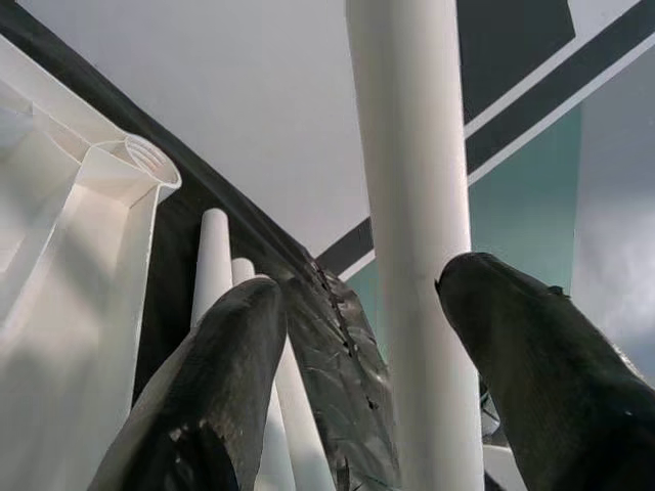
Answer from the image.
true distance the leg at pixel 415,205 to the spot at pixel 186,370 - 6.8 cm.
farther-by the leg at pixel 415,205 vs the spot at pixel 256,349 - 3.2 cm.
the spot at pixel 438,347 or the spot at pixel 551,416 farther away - The spot at pixel 438,347.
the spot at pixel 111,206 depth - 31.2 cm.
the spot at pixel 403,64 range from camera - 10.4 cm.
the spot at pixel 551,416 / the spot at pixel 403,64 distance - 8.4 cm.
